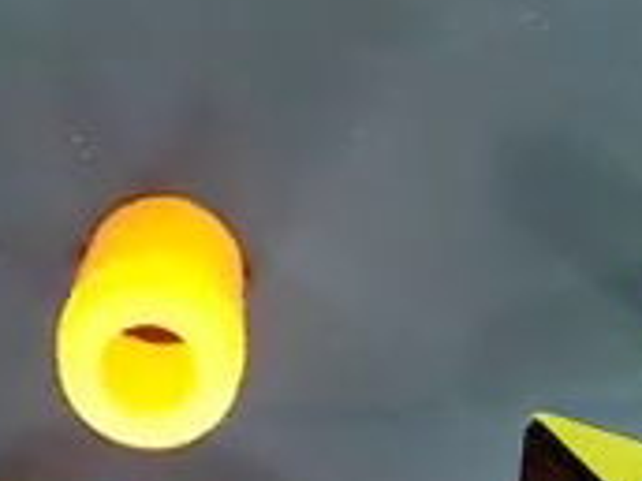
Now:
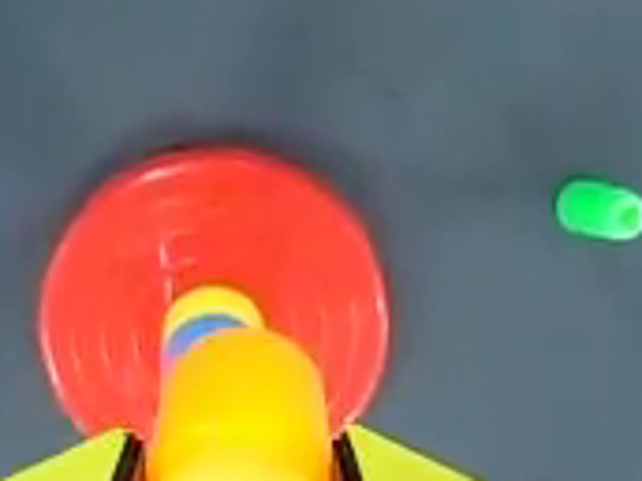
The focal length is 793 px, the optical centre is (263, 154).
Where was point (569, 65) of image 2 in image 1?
[578, 1]
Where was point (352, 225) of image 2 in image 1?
out of view
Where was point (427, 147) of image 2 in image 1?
[327, 333]
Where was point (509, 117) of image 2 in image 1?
[489, 183]
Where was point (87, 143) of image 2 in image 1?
out of view
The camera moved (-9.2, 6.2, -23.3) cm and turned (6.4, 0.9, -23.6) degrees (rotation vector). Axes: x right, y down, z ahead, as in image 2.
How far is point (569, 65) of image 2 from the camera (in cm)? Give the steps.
Match in image 1: (578, 1)
Lens distortion: too large to triangulate
Estimated depth ≈ 39.8 cm
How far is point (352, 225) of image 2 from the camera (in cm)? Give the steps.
Match in image 1: out of view, so can't triangulate
Estimated depth ≈ 37.2 cm
